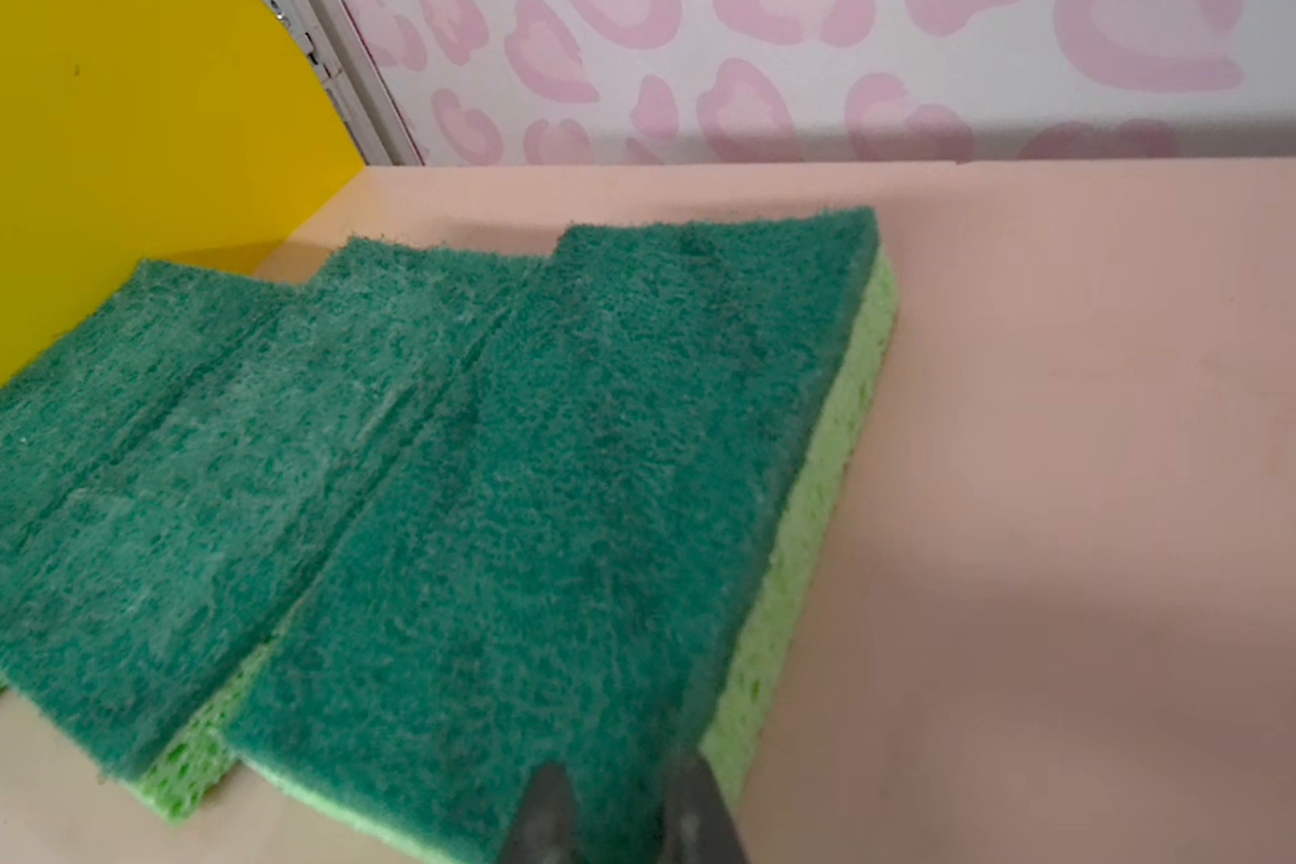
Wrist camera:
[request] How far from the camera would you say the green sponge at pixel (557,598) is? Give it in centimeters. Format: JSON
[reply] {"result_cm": 12.3}
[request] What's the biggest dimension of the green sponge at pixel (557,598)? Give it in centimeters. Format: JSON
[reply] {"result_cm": 11.3}
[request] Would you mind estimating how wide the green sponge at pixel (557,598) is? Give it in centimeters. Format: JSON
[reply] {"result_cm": 7.0}
